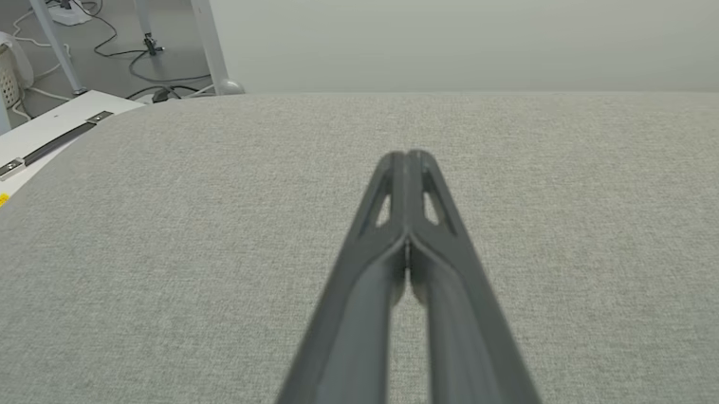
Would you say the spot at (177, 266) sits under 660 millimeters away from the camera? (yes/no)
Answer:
Yes
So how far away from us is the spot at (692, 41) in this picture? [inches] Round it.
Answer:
About 22 inches
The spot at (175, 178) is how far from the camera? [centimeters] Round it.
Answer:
About 35 centimeters
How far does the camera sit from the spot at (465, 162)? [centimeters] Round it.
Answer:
About 33 centimeters
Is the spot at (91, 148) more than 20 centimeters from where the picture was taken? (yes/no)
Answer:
Yes
